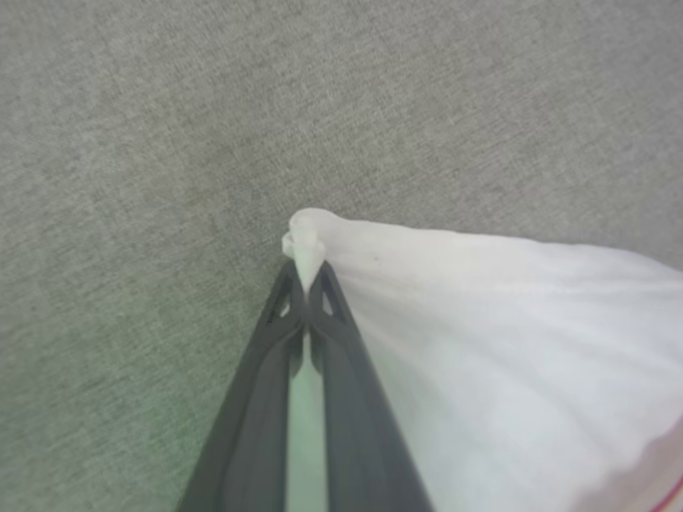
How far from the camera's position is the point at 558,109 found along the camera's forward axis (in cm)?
11.1

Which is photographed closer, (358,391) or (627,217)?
(358,391)

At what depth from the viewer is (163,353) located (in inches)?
3.84

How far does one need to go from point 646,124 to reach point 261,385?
0.475ft

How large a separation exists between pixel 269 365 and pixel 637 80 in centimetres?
14.7

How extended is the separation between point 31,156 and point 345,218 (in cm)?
9.1

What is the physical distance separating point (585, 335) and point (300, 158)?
10.6 centimetres

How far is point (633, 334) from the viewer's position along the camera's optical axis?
116 millimetres

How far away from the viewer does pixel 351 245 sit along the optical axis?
10.3cm

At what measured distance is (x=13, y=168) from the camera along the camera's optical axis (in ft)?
0.295

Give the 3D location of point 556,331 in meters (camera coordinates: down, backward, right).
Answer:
(0.024, -0.114, 0.068)

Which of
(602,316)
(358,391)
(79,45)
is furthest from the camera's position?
(602,316)

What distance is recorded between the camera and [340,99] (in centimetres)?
10.1

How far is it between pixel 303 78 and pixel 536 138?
7.5 cm

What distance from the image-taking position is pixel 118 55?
9.3 cm

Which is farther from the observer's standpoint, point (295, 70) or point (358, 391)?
point (295, 70)

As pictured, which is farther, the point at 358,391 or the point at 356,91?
the point at 356,91

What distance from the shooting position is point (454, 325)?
10.8 centimetres

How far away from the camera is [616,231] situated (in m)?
0.117

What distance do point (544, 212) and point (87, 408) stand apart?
0.490 ft

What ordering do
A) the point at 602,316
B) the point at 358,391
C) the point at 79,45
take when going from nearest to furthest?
the point at 358,391 < the point at 79,45 < the point at 602,316

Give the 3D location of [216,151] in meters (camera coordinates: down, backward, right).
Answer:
(-0.030, -0.097, -0.036)

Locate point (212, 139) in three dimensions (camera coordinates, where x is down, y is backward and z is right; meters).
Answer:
(-0.034, -0.097, -0.037)
